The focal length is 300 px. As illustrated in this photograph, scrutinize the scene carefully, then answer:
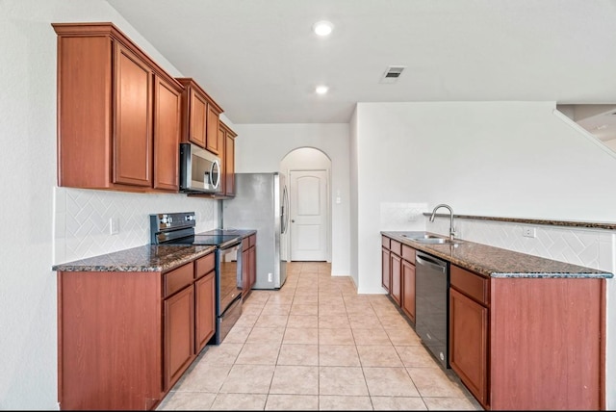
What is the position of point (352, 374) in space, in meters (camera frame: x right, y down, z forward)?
(0.31, 1.18, 2.09)

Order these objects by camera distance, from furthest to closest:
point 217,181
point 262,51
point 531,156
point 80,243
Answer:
point 531,156
point 217,181
point 262,51
point 80,243

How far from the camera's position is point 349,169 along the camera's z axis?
16.1 ft

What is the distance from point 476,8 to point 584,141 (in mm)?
3027

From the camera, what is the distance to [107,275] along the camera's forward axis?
1639mm

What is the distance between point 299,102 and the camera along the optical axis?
3984 mm

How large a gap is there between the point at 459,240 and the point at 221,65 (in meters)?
2.88

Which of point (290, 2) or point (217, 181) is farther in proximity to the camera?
point (217, 181)

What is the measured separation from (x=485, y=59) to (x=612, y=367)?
8.56 feet

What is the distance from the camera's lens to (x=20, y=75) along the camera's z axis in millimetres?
1484

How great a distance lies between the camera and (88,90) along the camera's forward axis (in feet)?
5.47

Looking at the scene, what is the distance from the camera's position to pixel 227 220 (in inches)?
168

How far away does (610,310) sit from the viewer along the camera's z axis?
1.47 m

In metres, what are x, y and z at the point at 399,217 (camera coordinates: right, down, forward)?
(1.23, 0.15, 4.00)

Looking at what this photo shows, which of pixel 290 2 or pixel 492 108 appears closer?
pixel 290 2

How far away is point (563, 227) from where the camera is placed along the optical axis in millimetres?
1742

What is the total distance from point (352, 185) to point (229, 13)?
2898mm

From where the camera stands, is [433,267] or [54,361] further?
[433,267]

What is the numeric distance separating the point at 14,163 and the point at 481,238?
315 cm

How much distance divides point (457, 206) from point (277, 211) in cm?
244

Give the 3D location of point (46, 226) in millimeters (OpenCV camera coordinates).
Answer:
(-1417, 112, 1622)

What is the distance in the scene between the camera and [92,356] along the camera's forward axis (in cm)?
162

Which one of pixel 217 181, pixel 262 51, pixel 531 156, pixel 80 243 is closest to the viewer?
pixel 80 243
